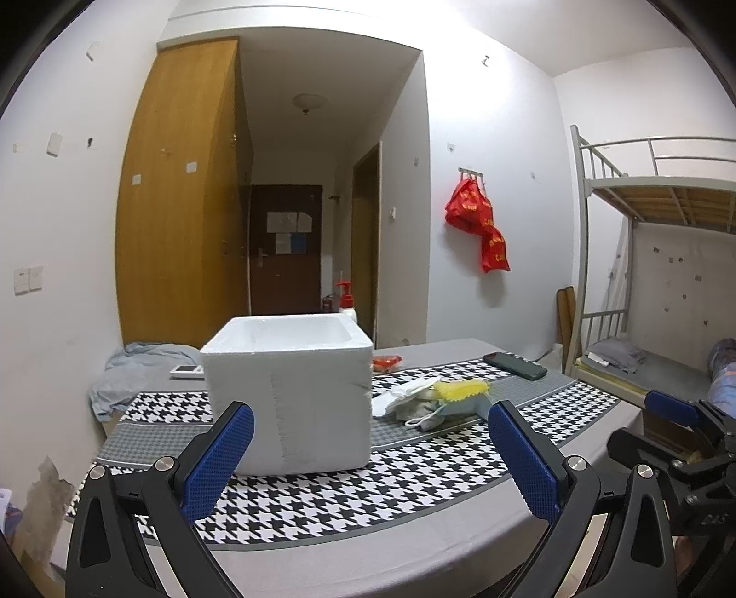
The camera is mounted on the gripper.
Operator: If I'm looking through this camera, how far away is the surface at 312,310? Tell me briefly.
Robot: That's 4.11 m.
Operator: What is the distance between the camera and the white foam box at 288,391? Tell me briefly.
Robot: I'd say 0.27 m.
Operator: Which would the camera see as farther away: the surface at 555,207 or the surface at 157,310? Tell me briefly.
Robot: the surface at 555,207
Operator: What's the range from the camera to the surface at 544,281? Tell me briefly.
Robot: The surface at 544,281 sits about 1.99 m away.
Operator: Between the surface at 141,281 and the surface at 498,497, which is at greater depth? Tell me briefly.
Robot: The surface at 141,281 sits farther back.
